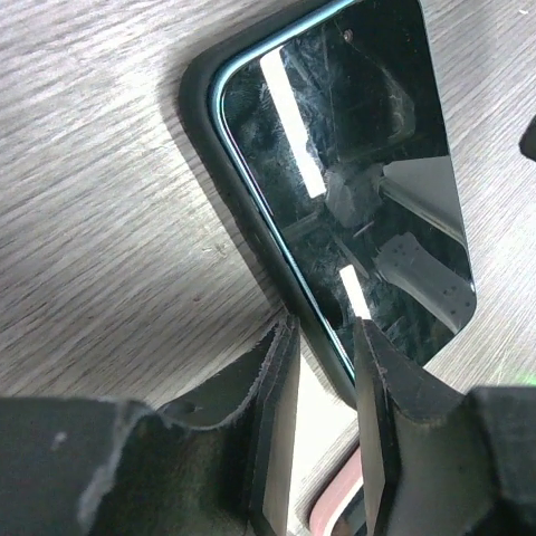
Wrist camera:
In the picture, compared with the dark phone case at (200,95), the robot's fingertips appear lower.
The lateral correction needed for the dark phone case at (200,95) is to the left.
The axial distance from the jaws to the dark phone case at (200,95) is 1.8 cm.
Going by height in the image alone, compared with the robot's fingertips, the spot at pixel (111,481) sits lower.
